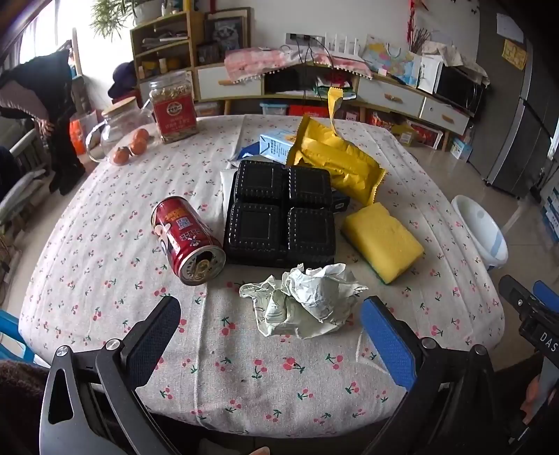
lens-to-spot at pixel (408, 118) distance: 1.067 metres
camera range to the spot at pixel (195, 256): 0.165 metres
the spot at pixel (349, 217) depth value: 0.222 metres
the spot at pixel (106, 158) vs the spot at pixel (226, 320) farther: the spot at pixel (106, 158)
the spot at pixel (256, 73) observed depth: 0.905 metres
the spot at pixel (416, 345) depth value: 0.062 metres
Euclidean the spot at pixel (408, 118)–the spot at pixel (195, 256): 1.549 metres
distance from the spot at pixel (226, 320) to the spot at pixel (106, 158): 0.499 metres
